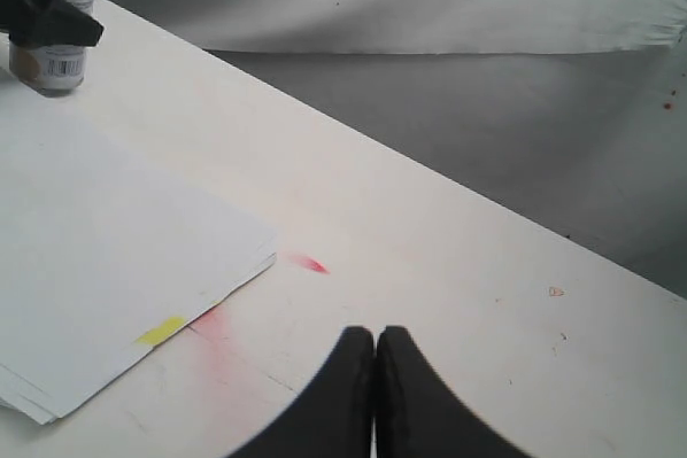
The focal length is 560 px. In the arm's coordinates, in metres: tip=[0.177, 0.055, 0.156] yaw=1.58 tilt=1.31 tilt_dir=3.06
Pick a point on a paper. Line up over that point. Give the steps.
Paper: pixel (118, 253)
Spot straight below the gripper: below the image
Gap right in the image ≈ -0.109 m
Gap up in the image ≈ 0.222 m
Image right, in the arm's axes = (cos(yaw), sin(yaw)) = (cos(1.58), sin(1.58)) = (-0.009, 1.000)
Image up, in the arm's axes = (-sin(yaw), cos(yaw)) = (-1.000, -0.009)
Move = gap right × image right + gap up × image up = -0.109 × (-0.009, 1.000) + 0.222 × (-1.000, -0.009) = (-0.221, -0.111) m
New position = tip + move = (0.177, 0.055) + (-0.221, -0.111) = (-0.044, -0.056) m
Length of the move = √((-0.221)² + (-0.111)²) = 0.247 m
Already lined up (within 0.02 m)? 0.247 ≥ 0.02, so no
